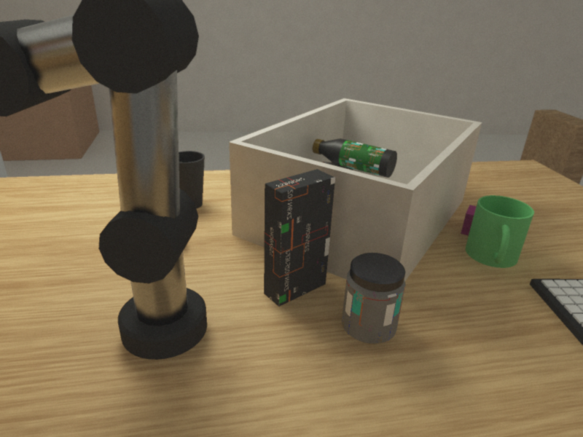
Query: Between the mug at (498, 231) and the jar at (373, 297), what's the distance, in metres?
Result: around 0.296 meters
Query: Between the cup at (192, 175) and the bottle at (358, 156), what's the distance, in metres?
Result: around 0.310 meters
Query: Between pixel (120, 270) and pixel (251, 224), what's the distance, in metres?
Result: around 0.298 meters
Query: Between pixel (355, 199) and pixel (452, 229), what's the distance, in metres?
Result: around 0.305 meters
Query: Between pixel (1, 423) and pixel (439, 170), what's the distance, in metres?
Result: around 0.615 meters
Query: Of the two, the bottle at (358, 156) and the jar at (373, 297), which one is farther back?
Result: the bottle
